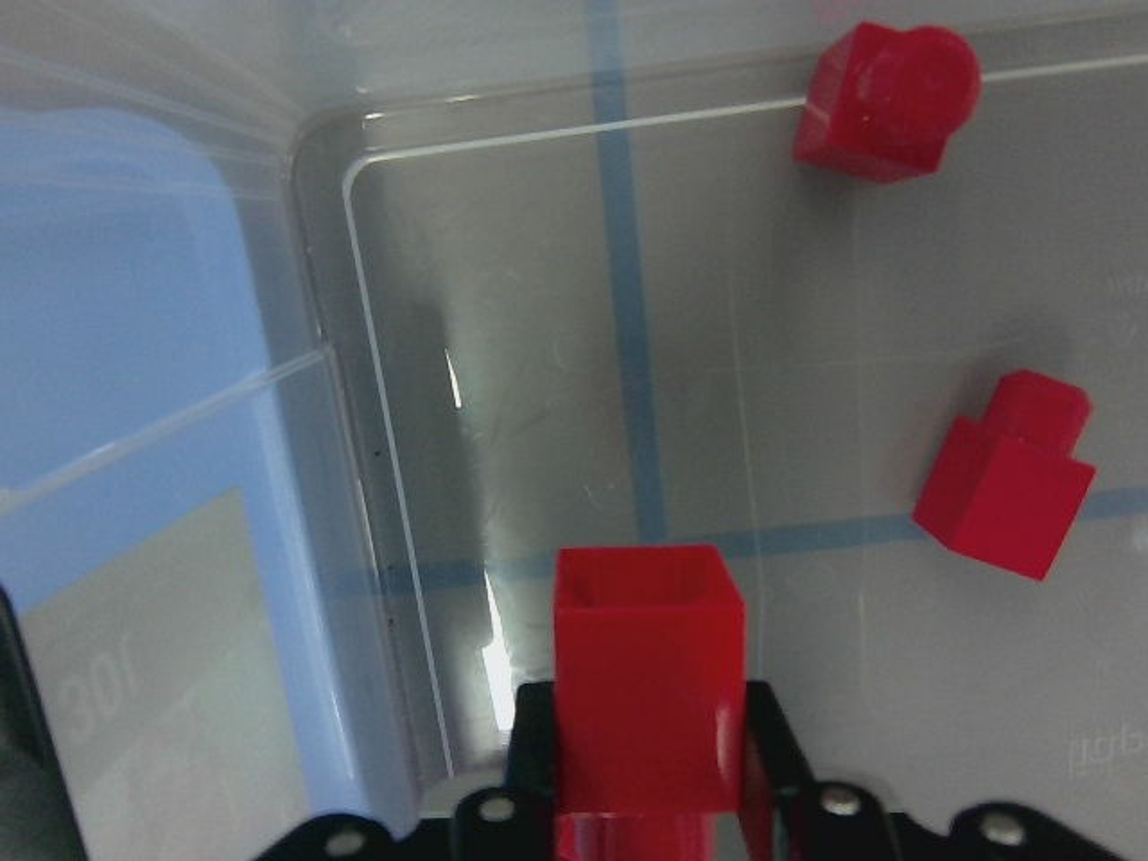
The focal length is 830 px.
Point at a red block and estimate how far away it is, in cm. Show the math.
Position in the image: (1007, 488)
Edges: (975, 558), (1054, 379)
Apparent size = √((1054 - 975)² + (558 - 379)²) = 196 px
Real size ≈ 5.6 cm
Depth = focal length · real size / apparent size = 830 · 5.6 / 196 = 23.7 cm
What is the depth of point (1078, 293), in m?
0.256
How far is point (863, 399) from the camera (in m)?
0.265
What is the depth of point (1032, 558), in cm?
23.9
